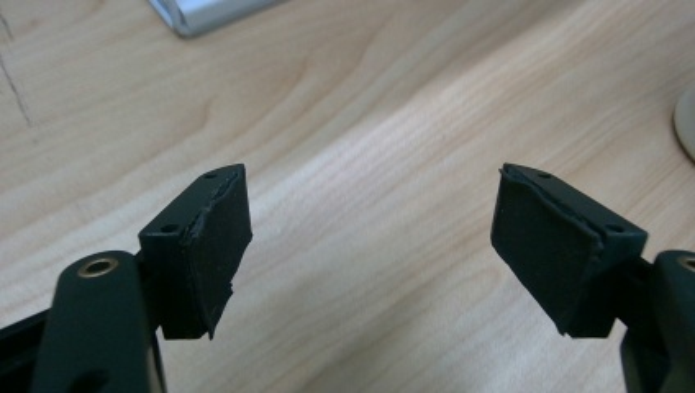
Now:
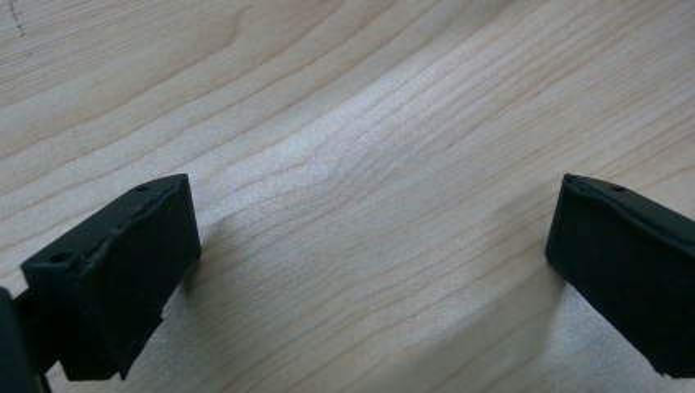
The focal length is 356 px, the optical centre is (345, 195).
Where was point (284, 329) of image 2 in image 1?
[249, 354]
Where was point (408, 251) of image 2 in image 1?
[343, 287]
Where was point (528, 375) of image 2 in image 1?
[431, 375]
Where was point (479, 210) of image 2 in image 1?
[396, 253]
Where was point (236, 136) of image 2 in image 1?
hidden
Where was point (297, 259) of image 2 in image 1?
[258, 298]
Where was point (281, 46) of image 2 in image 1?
[242, 128]
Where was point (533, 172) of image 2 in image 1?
[436, 221]
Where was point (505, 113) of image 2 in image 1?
[416, 176]
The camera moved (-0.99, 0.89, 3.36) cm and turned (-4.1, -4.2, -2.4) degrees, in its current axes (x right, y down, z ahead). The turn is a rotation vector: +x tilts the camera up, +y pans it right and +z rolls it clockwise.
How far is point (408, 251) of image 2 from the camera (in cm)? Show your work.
In image 1: (343, 287)
Lens distortion: small
Without the rotation = (343, 287) rotated by (4.1, 4.2, 2.4) degrees = (366, 261)
Parallax in x = 366 - 408 = -42 px
Pixels from centre = 366 - 345 = 21 px
Depth = (focal length * move right - pixels from centre * move ahead) / parallax = (356 * (-0.99) - 21 * 3.36) / (-42) = (-352.44 - 70.56) / (-42) = -423 / (-42) = 10.1 cm
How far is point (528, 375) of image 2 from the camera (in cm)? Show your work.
In image 1: (431, 375)
Lens distortion: small
Without the rotation = (431, 375) rotated by (4.1, 4.2, 2.4) degrees = (449, 351)
Parallax in x = 449 - 528 = -79 px
Pixels from centre = 449 - 345 = 104 px
Depth = (focal length * move right - pixels from centre * move ahead) / parallax = (356 * (-0.99) - 104 * 3.36) / (-79) = (-352.44 - 349.44) / (-79) = -701.88 / (-79) = 8.9 cm
